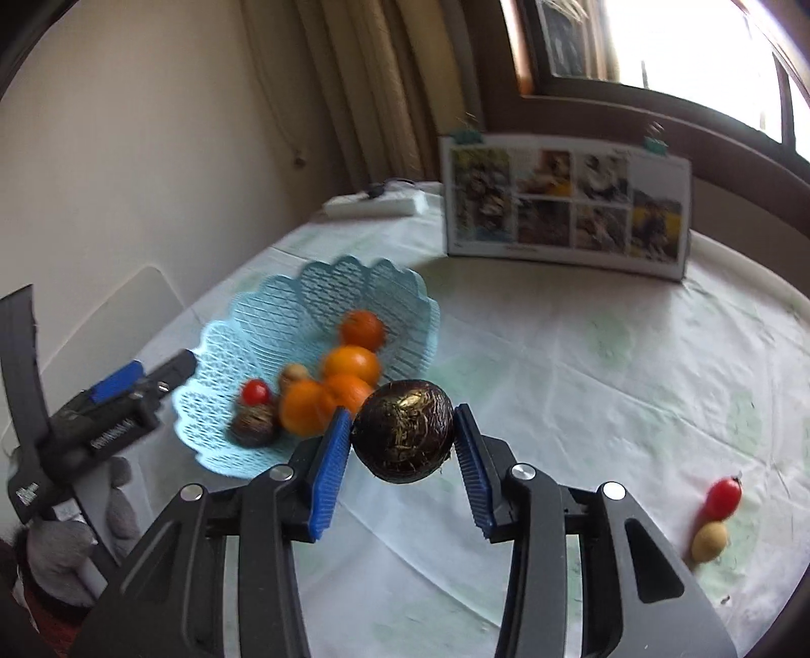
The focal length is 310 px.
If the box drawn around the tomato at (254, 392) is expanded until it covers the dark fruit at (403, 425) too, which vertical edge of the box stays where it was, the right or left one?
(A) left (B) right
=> (A)
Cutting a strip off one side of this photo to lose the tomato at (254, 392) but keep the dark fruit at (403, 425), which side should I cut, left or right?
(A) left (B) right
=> (A)
